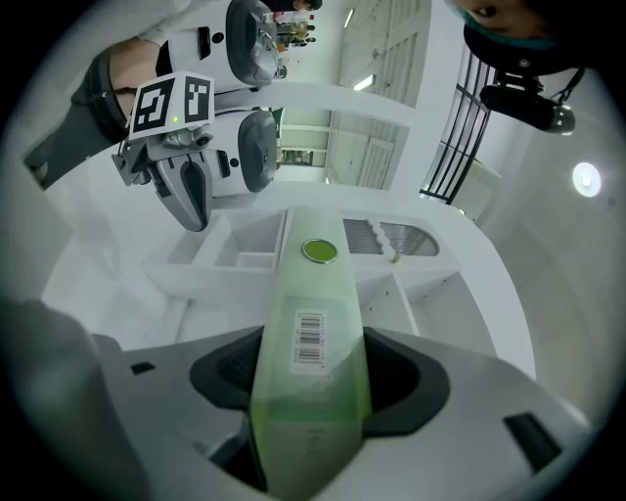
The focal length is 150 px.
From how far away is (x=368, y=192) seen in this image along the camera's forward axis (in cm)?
148.3

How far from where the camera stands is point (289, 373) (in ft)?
0.216

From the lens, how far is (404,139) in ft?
4.086

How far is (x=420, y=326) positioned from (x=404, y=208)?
1179 millimetres

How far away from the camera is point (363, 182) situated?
255.9cm

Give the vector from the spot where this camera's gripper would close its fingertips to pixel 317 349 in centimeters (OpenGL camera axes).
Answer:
(0.8, -0.3, 3.0)

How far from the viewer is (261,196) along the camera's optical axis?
1.159 metres

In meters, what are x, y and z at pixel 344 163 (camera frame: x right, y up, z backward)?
(0.711, 2.181, -3.304)

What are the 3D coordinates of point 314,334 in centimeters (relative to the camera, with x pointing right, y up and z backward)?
(-0.1, -5.0, -8.3)

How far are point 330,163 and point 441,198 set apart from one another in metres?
3.629

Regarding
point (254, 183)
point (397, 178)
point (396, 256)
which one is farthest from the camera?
point (397, 178)

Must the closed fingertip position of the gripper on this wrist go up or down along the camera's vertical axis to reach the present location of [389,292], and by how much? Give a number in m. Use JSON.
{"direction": "down", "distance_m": 0.062}

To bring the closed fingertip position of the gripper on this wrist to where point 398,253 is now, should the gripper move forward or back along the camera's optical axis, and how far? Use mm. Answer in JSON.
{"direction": "forward", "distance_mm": 320}

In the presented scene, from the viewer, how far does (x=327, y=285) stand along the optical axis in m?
0.105

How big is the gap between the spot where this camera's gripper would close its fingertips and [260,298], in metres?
0.420

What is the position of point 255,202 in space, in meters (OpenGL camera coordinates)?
(-0.471, 0.392, -1.077)

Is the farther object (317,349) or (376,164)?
(376,164)

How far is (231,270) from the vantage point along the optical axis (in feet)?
1.153

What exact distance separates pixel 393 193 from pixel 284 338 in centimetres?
193.9

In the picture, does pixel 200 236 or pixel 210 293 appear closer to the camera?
pixel 210 293

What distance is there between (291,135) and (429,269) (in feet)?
18.390

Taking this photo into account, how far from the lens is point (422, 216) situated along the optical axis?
4.084 ft

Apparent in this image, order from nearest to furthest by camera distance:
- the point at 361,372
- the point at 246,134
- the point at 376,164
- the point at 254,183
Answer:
the point at 361,372, the point at 246,134, the point at 254,183, the point at 376,164

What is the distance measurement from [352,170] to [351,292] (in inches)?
138.54

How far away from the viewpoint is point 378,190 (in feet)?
5.182

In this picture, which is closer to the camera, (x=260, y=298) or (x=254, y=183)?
(x=260, y=298)

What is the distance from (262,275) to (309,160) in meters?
5.784
